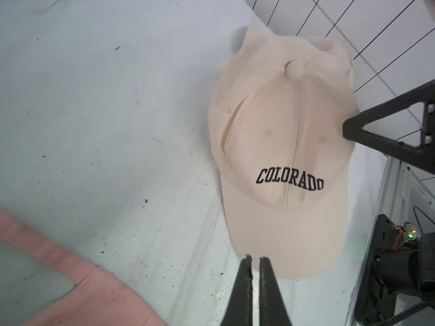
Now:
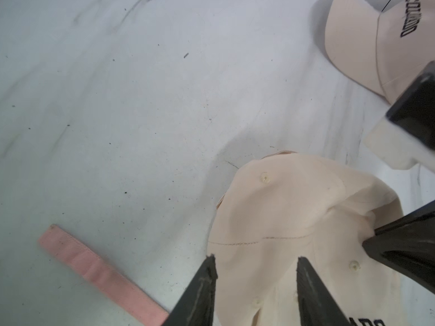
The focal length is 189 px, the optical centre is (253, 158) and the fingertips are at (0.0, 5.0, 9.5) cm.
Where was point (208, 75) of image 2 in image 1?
[139, 67]
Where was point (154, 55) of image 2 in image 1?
[84, 42]
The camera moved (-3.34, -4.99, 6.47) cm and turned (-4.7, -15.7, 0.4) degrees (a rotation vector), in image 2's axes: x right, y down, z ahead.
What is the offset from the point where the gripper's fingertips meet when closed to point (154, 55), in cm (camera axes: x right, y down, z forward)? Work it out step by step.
Match in image 1: (84, 42)
Lens distortion: small, but non-square pixels can throw off triangulation
Estimated depth ≈ 22.3 cm
Right of the camera ≈ -11.7 cm
Down from the camera ≈ -11.5 cm
From the fingertips = (right, down, depth) - fingertips = (-11.7, -11.5, 22.3) - (0.0, 5.0, 9.5) = (-11.7, -16.5, 12.8) cm
If I closed now, would that point be between the fingertips? no
